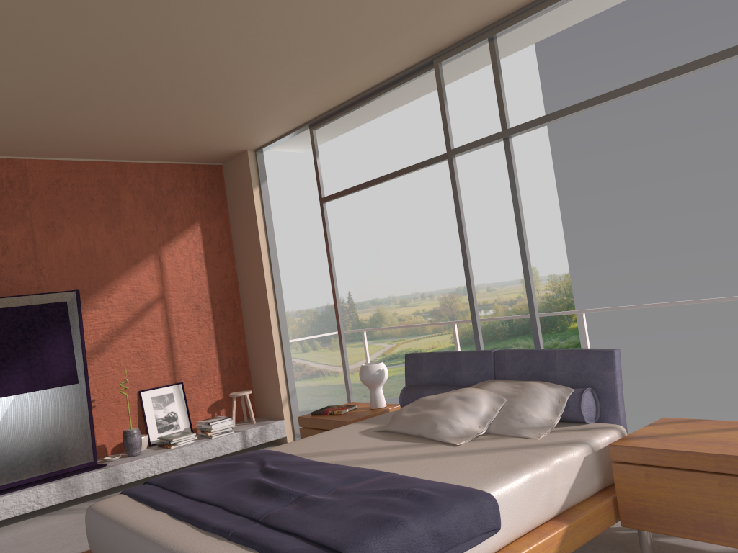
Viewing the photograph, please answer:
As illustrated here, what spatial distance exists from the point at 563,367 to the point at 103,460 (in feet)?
14.3

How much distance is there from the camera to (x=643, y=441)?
2.98 metres

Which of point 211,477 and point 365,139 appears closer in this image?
point 211,477

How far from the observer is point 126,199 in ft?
21.3

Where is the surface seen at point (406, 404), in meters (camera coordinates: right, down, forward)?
(0.26, 0.89, 4.46)

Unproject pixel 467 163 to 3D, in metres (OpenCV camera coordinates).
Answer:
(3.68, -4.25, 23.93)

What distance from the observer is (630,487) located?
2938 mm

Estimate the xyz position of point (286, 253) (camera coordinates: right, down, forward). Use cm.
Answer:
(-306, -87, 2373)

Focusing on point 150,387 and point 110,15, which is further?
point 150,387

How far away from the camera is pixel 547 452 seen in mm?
3000

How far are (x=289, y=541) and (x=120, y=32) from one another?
3039 millimetres

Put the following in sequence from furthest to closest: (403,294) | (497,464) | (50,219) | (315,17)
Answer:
1. (403,294)
2. (50,219)
3. (315,17)
4. (497,464)

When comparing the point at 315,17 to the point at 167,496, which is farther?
the point at 315,17

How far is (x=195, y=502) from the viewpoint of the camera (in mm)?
2957

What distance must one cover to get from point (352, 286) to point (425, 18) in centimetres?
1968

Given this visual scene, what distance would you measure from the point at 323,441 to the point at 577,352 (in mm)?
1615

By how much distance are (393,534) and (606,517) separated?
1293 mm

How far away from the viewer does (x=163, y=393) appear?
21.3 ft

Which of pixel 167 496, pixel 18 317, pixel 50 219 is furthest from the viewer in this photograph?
pixel 50 219

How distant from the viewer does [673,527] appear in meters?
2.80

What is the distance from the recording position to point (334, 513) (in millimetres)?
2470

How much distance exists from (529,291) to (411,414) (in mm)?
1264

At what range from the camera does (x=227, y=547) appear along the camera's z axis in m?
2.36
